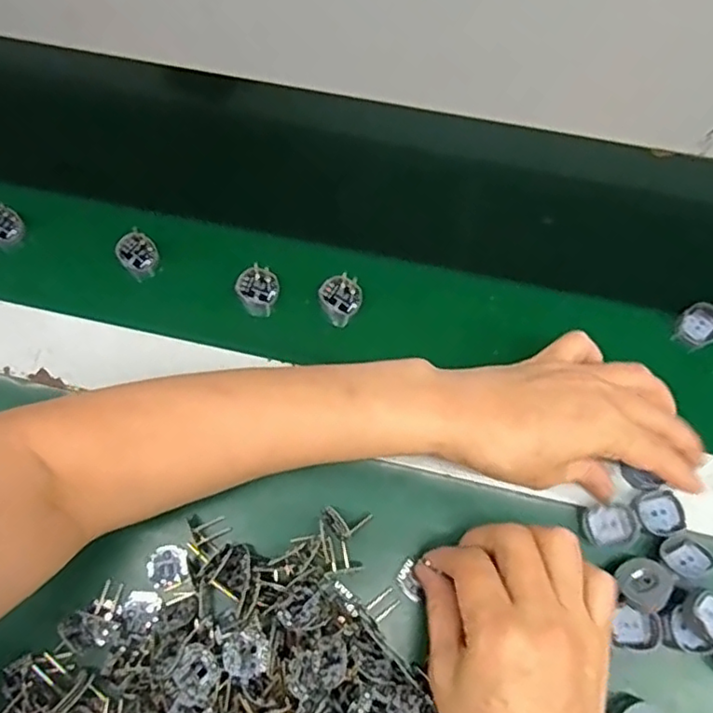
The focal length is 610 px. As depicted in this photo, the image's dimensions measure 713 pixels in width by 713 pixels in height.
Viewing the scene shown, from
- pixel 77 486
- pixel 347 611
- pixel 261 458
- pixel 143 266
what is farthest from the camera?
pixel 143 266

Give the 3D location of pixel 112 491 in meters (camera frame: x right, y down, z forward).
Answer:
(-0.119, 0.065, 0.289)

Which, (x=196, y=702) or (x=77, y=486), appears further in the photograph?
(x=196, y=702)

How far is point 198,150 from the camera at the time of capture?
0.717 metres

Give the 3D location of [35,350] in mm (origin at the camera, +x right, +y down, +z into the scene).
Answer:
(-216, -4, 393)

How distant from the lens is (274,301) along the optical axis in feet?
1.385

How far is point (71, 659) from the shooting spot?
34.1 cm

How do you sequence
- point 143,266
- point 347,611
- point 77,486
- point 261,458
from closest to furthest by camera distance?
point 77,486
point 261,458
point 347,611
point 143,266

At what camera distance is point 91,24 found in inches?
6.49

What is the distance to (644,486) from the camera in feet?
1.253

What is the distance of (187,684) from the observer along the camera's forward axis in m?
0.319

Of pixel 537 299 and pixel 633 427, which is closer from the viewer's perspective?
pixel 633 427

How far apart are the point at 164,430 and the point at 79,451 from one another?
0.131 feet

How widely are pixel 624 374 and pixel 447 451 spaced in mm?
122

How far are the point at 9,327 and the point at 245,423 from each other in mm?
208

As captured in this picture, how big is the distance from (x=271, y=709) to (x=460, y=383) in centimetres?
19.8

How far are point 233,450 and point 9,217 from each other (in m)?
0.266

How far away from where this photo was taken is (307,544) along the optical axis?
364mm

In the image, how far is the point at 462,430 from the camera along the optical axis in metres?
0.320

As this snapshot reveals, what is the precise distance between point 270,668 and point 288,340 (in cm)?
20.7

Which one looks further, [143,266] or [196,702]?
[143,266]

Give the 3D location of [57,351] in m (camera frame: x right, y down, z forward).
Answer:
(-0.202, -0.003, 0.394)

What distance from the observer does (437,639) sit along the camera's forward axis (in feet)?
1.064
